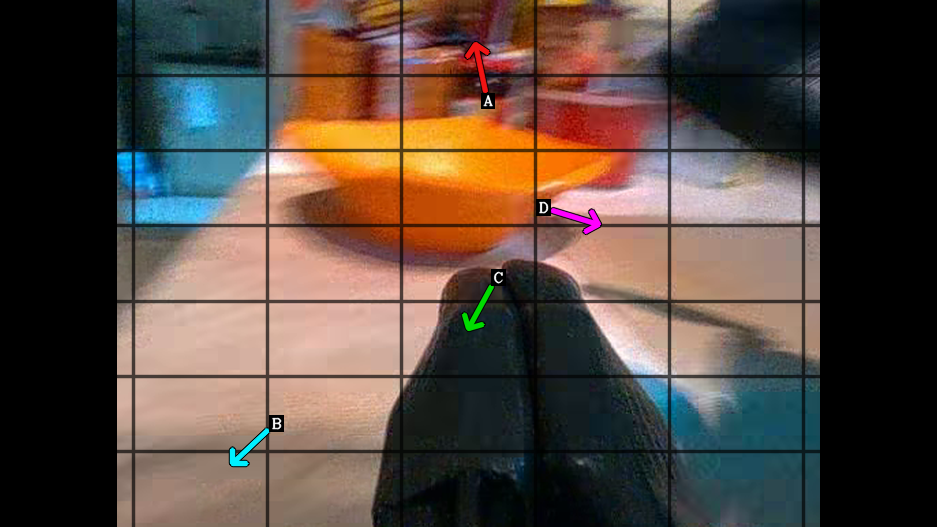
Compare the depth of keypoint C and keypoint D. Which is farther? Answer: keypoint D
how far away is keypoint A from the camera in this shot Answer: approx. 56.1 centimetres
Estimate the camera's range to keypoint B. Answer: approx. 16.7 centimetres
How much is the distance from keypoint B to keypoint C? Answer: approx. 12.7 centimetres
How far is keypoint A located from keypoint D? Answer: approx. 26.3 centimetres
